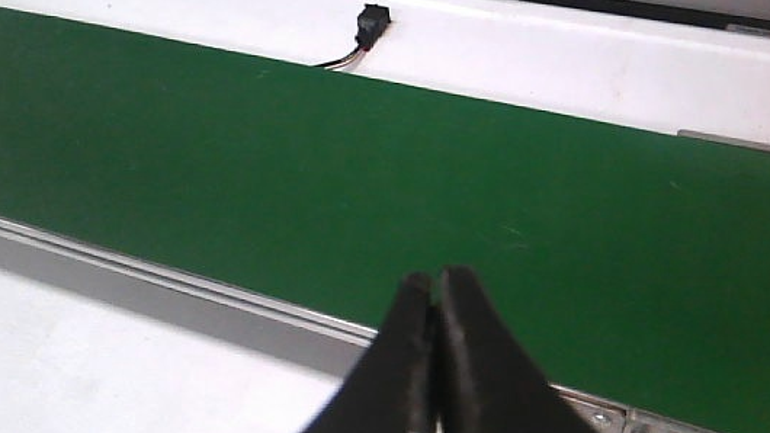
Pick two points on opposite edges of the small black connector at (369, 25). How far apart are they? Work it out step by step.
Real size ≈ 3.8 cm
Edge pixels: (357, 44), (383, 5)
Size in pixels = √((383 − 357)² + (44 − 5)²) = 47 px
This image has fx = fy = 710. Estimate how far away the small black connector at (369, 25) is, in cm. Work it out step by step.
Depth = focal length × real size ÷ size in pixels = 710 × 3.8 ÷ 47 = 57.4 cm
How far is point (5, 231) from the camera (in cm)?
38.5
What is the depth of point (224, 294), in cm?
34.1
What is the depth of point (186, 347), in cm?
39.6
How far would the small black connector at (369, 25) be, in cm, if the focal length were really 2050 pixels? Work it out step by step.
Depth = focal length × real size ÷ size in pixels = 2050 × 3.8 ÷ 47 = 165.7 cm
